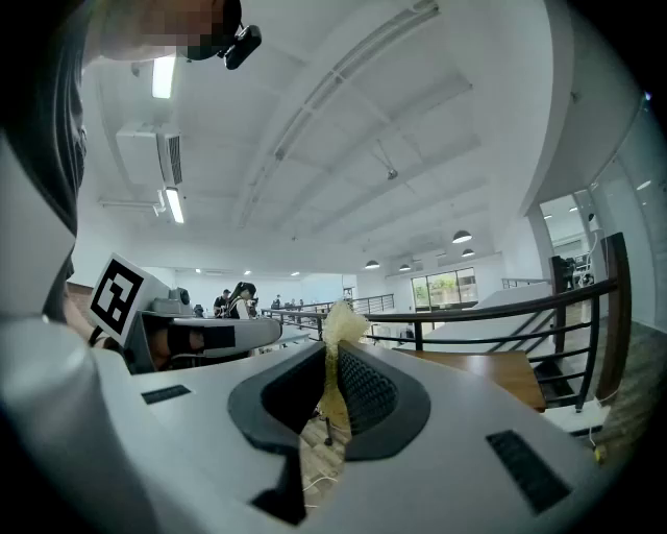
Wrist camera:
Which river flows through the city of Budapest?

The Danube flows through Budapest.

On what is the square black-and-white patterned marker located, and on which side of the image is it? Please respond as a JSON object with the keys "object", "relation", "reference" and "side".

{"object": "black-and-white patterned marker", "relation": "on", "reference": "white panel", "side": "left"}

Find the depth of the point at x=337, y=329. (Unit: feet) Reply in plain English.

The camera sees the point at x=337, y=329 at a depth of 0.4 feet.

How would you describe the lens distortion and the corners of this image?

Strong fisheye distortion with dark corners.

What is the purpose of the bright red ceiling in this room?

The ceiling is white, not red.

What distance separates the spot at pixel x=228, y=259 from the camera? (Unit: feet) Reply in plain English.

The camera sees the spot at pixel x=228, y=259 at a depth of 13.5 feet.

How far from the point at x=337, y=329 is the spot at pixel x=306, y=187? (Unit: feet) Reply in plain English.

A string stretched from the spot at pixel x=306, y=187 to the point at x=337, y=329 would measure 12.3 feet.

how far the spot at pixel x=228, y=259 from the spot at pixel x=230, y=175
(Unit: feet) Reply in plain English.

The distance from the spot at pixel x=228, y=259 to the spot at pixel x=230, y=175 is 8.3 feet.

